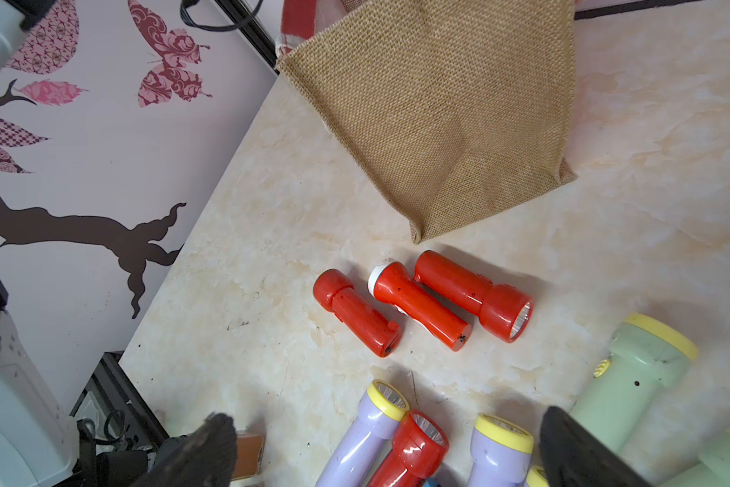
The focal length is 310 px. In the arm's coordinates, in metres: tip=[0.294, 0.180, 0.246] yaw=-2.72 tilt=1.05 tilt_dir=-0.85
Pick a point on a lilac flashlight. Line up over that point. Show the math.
Lilac flashlight: pixel (384, 406)
Going straight down, the gripper lands at: (499, 439)
Offset right in the image ≈ -0.101 m
Offset up in the image ≈ 0.024 m
Image right, in the arm's axes = (cos(yaw), sin(yaw)) = (cos(-2.72), sin(-2.72)) = (-0.912, -0.409)
Image up, in the arm's axes = (-sin(yaw), cos(yaw)) = (0.409, -0.912)
Move = offset right × image right + offset up × image up = -0.101 × (-0.912, -0.409) + 0.024 × (0.409, -0.912) = (0.102, 0.019) m
Goal = tip + move = (0.294, 0.180) + (0.102, 0.019) = (0.396, 0.199) m
Length of the move = √(0.102² + 0.019²) = 0.104 m
Lined up already (within 0.02 m)? 0.104 ≥ 0.02, so no
